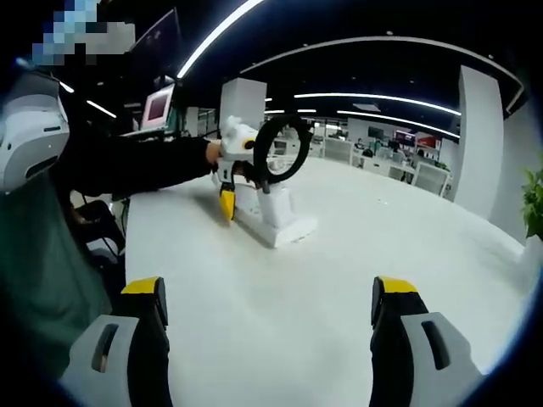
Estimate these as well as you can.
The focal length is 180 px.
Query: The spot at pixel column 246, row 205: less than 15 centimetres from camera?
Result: No
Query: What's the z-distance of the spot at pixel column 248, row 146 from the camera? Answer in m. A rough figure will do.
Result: I'd estimate 0.33 metres.
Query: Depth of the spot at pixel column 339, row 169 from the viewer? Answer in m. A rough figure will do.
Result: It's 0.89 metres away.
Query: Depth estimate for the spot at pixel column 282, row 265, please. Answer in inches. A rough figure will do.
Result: 8 inches, roughly.
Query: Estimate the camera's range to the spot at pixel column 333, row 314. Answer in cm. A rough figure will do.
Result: It's about 14 centimetres away.
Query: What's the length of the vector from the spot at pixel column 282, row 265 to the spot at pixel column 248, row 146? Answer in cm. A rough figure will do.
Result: Roughly 23 centimetres in a straight line.
